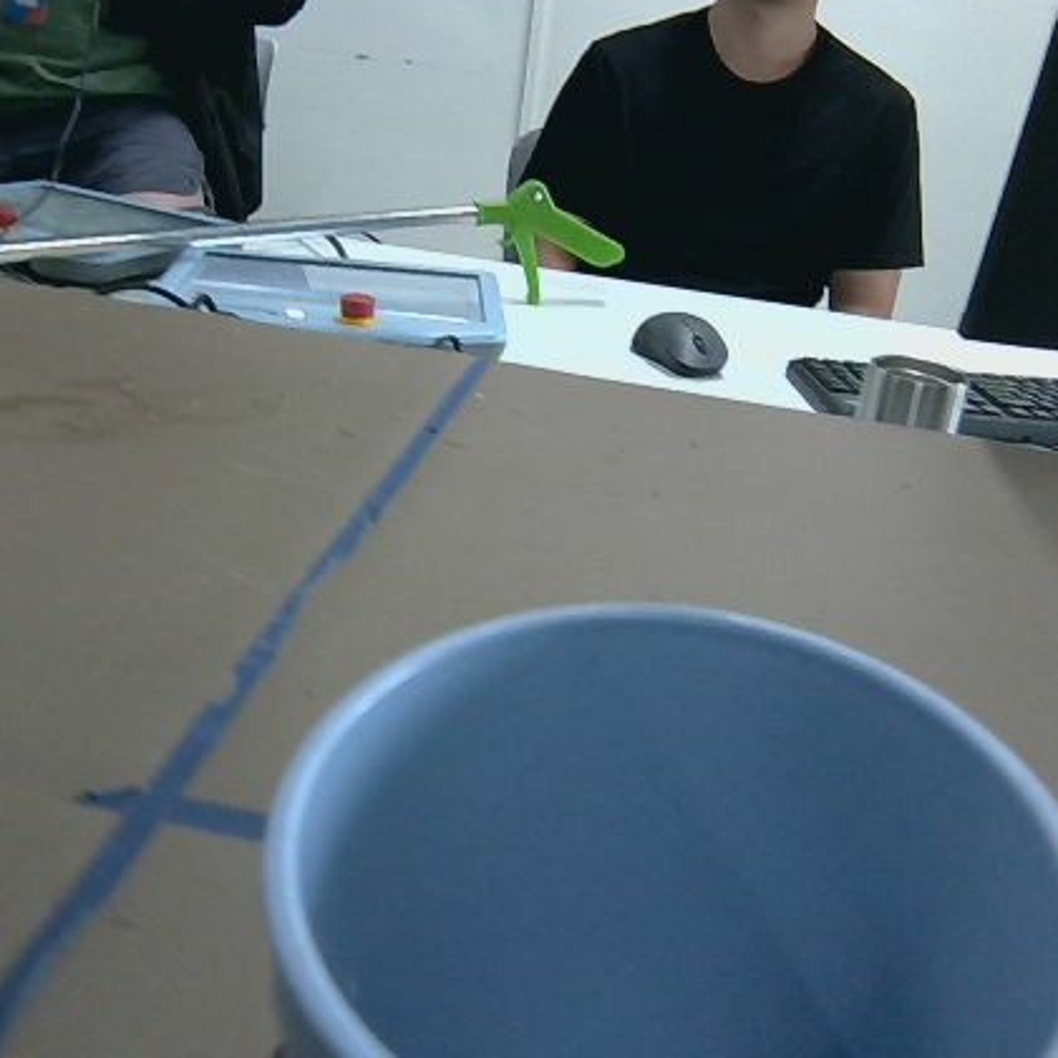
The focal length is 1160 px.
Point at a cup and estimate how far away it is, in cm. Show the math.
Location: (908, 391)
Opposite edges: (862, 383), (963, 403)
Apparent size = √((963 - 862)² + (403 - 383)²) = 103 px
Actual size ≈ 6.9 cm
Distance = focal length · actual size / apparent size = 1160 · 6.9 / 103 = 77.7 cm
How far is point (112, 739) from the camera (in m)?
0.345
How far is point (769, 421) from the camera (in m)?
0.720
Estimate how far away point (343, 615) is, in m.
0.435
